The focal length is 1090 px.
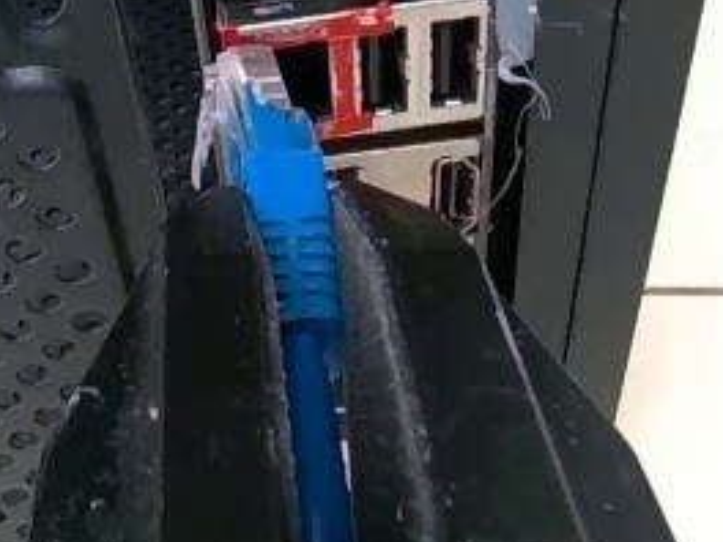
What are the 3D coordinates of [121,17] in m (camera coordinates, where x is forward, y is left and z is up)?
(0.117, 0.026, 0.028)

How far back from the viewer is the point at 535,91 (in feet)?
0.45

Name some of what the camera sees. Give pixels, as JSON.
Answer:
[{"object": "blue ethernet cable", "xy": [275, 165]}]

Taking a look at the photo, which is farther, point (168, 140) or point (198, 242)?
point (168, 140)

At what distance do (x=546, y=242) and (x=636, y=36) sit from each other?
0.03 metres

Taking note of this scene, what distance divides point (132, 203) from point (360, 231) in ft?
0.20

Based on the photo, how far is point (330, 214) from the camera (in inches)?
3.73

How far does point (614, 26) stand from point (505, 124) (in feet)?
0.06

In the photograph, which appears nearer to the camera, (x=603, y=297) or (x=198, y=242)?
(x=198, y=242)

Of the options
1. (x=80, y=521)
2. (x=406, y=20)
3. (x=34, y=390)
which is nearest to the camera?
(x=80, y=521)

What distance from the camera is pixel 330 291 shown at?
8.8 centimetres

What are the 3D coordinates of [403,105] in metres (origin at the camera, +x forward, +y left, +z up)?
(0.136, -0.005, 0.021)

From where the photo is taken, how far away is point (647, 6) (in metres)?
0.13

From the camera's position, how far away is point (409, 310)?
73mm

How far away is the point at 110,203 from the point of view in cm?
13.6

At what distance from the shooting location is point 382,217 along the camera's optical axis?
0.09 m

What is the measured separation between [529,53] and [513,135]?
13 mm

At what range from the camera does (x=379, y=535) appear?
0.07 meters
